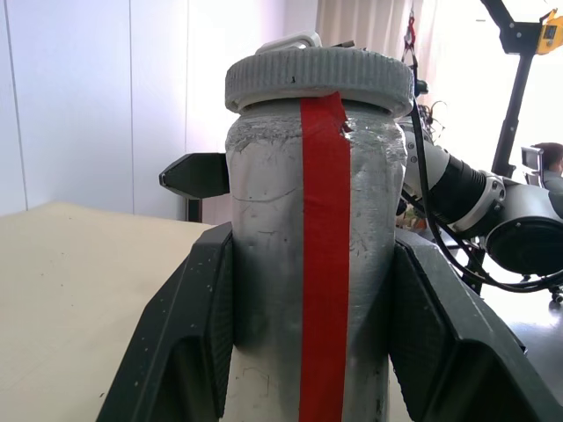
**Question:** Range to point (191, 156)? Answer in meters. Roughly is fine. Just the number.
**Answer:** 0.18

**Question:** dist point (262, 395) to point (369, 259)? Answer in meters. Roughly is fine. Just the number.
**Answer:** 0.04

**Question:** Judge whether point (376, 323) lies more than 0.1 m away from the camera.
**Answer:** No

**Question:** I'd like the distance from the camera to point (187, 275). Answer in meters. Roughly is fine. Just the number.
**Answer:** 0.07

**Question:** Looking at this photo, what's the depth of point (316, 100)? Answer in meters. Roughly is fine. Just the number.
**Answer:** 0.07

